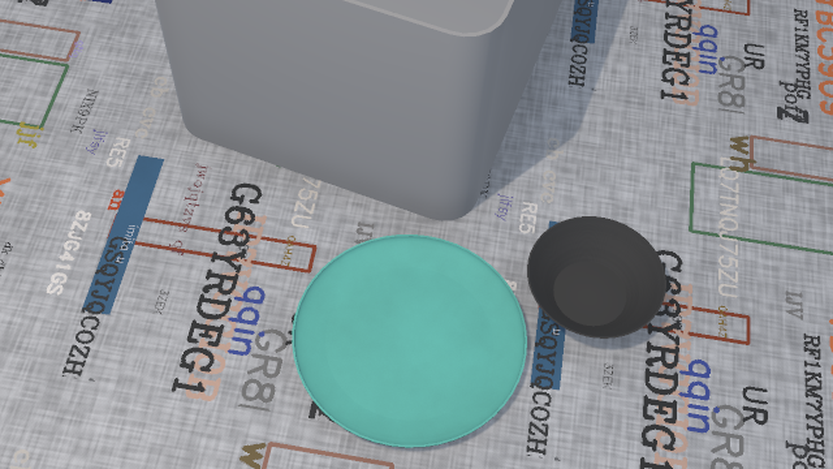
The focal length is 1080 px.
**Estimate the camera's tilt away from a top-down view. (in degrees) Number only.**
31

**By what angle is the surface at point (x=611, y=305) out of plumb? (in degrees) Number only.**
90

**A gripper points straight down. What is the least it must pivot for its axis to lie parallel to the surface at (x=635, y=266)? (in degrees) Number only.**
40

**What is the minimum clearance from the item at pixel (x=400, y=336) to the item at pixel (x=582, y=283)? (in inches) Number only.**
0.6

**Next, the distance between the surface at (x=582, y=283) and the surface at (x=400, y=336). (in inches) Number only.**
5.6

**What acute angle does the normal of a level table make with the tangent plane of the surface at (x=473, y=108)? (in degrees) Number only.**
0

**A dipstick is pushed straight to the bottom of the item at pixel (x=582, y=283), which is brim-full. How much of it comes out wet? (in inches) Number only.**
1.1

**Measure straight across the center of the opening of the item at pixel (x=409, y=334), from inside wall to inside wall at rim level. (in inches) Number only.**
6.4

